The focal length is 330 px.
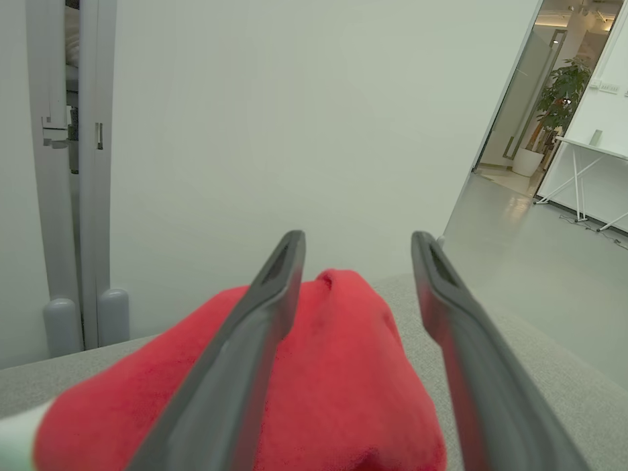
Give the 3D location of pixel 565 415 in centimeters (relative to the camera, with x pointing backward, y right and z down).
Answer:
(-32.0, 26.8, 19.3)

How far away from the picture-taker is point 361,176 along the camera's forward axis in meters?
0.741

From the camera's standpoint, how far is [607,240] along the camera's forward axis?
2.531m

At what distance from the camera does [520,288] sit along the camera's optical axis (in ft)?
5.017

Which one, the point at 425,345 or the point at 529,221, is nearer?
the point at 425,345

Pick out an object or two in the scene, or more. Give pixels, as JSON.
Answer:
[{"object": "garment", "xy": [334, 369]}]

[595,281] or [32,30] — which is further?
[595,281]

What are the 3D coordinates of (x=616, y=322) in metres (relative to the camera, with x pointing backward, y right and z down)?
(-1.416, 1.462, 0.426)

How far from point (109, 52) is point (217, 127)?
0.159 meters

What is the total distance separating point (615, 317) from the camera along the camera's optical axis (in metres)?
1.457

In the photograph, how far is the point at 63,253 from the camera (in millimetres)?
484

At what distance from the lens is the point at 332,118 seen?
0.622 m

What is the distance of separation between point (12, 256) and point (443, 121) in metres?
0.879

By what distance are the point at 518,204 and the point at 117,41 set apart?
11.026ft

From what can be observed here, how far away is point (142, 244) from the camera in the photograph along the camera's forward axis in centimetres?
54.1

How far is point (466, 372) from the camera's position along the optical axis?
0.064 m

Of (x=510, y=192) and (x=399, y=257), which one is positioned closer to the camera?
(x=399, y=257)

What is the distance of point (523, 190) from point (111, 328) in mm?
4039
